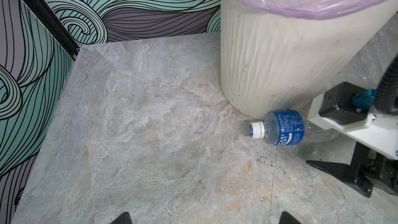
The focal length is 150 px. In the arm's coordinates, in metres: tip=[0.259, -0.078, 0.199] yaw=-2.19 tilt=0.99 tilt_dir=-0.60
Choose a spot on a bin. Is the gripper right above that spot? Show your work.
Bin: at (273, 60)
Where the gripper would land: (207, 223)
Error right in the picture: about 0.099 m
Error up in the picture: about 0.185 m
Picture right, in the arm's axes = (cos(yaw), sin(yaw)) = (cos(-2.19), sin(-2.19)) = (-0.580, -0.814)
Picture up, in the arm's axes = (-sin(yaw), cos(yaw)) = (0.814, -0.580)
Move = error right * picture right + error up * picture up = 0.099 * (-0.580, -0.814) + 0.185 * (0.814, -0.580) = (0.093, -0.188) m
Target = tip + move = (0.259, -0.078) + (0.093, -0.188) = (0.352, -0.266) m
Distance to move = sqrt(0.093^2 + (-0.188)^2) = 0.210 m
Lined up (within 0.02 m)? 0.210 >= 0.02, so no
